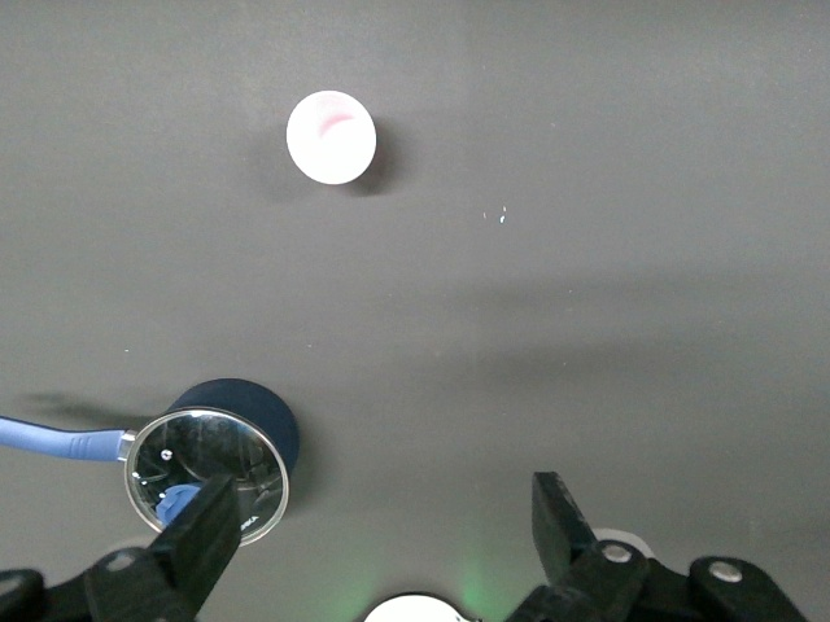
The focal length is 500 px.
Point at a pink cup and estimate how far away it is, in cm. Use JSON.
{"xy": [331, 136], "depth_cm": 47.0}
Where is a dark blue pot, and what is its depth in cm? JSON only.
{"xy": [222, 454], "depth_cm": 53.3}
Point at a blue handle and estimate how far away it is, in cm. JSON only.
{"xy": [59, 442], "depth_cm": 50.3}
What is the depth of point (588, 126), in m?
0.502
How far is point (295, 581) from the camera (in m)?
0.667
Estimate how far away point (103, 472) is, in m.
0.613
